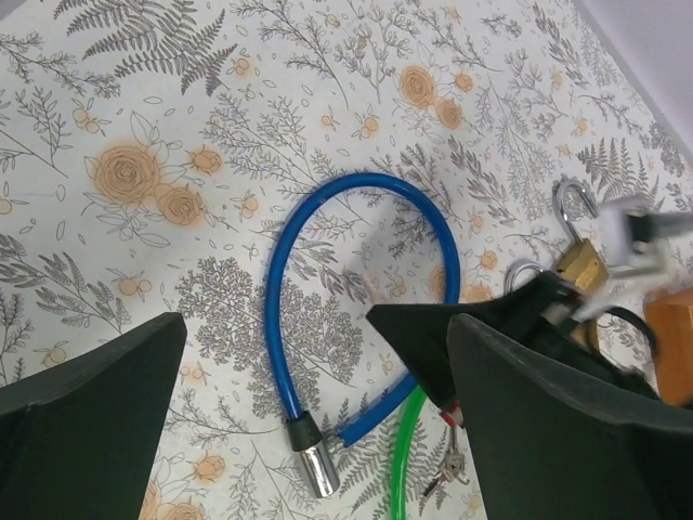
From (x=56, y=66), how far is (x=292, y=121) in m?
0.168

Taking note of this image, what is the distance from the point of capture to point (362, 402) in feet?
1.246

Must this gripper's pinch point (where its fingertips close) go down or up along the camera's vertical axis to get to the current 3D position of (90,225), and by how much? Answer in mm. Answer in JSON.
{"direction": "up", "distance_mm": 43}

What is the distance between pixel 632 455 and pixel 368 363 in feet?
1.075

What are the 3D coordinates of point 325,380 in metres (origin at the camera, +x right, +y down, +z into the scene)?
(-0.017, 0.096, 0.367)

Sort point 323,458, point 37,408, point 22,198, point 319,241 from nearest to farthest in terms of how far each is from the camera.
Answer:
point 37,408
point 22,198
point 323,458
point 319,241

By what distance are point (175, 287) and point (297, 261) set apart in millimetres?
94

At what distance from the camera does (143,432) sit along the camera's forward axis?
114 mm

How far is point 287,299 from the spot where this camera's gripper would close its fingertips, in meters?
0.213

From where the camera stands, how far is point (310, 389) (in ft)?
1.184

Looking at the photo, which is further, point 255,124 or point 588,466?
point 255,124

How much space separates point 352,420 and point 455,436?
106 mm

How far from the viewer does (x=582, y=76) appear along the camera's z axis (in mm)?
536

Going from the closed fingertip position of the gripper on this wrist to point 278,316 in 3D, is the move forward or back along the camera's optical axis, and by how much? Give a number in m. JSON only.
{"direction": "forward", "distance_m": 0.197}

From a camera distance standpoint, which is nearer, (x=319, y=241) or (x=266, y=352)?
(x=266, y=352)

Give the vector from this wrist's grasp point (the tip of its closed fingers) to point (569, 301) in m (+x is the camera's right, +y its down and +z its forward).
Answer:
(0.126, 0.002, 0.101)

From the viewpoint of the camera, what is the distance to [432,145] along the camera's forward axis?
43.3 cm

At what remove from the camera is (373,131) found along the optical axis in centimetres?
40.6

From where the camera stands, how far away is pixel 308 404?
35.9 cm

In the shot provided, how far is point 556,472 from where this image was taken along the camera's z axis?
0.084 metres

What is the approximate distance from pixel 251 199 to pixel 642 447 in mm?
318

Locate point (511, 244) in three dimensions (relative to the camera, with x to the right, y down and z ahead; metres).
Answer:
(0.162, -0.015, 0.467)

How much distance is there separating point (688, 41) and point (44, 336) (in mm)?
690

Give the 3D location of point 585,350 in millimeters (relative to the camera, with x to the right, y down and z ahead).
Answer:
(129, 49, 256)

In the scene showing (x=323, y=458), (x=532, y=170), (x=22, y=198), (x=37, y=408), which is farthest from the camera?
(x=532, y=170)

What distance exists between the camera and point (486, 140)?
463mm

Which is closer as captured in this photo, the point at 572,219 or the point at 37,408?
the point at 37,408
